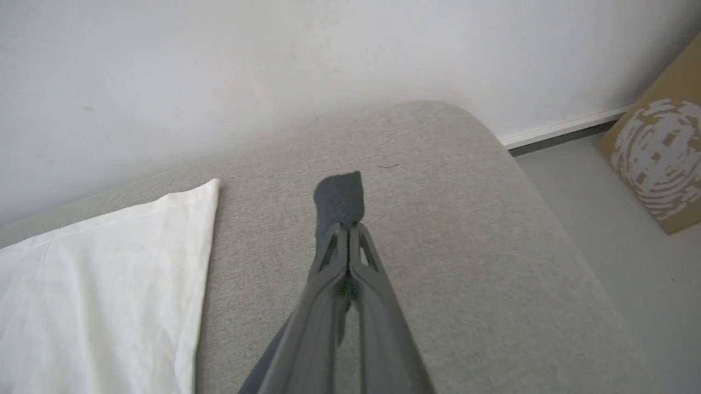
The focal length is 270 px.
Is point (271,59) nearer the camera than point (457,103) is?
a. Yes b. No
Answer: a
depth of point (463,225)
a. 35.2 in b. 17.8 in c. 9.0 in
Answer: c
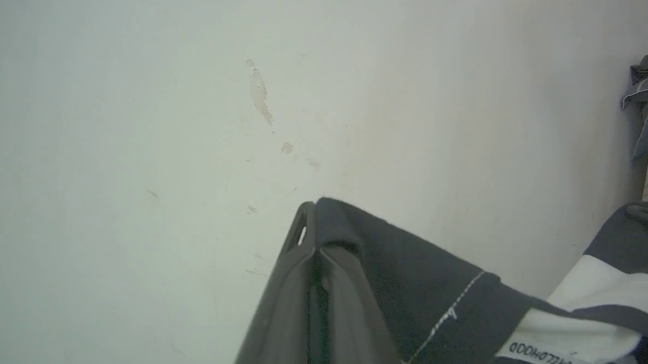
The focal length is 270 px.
Is point (70,216) nearer the camera than point (457,85) is?
a. No b. Yes
Answer: b
depth of point (519,111)
a. 15.2 in b. 22.6 in c. 33.4 in
Answer: b
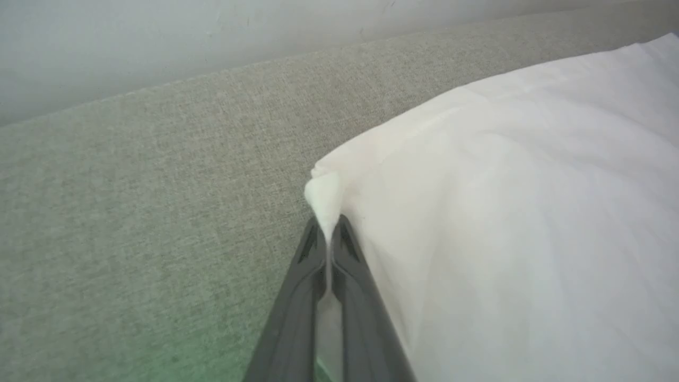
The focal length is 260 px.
Is point (210,124) nearer the camera than point (209,262) is?
a. No b. Yes
Answer: a
depth of point (480,178)
a. 5.1 in b. 0.6 in c. 2.4 in d. 1.2 in
Answer: a
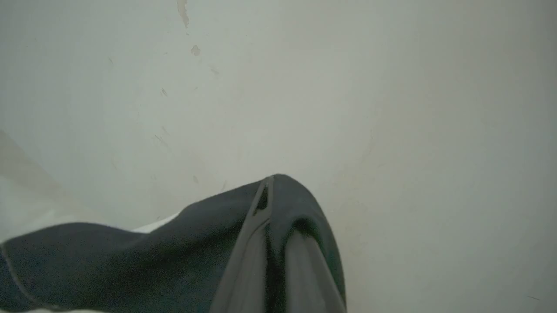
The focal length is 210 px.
Is point (378,286) nearer the camera than point (358,24) is?
a. No b. Yes
Answer: a
depth of point (141,184)
a. 7.9 in b. 19.3 in c. 5.0 in d. 12.3 in
Answer: b
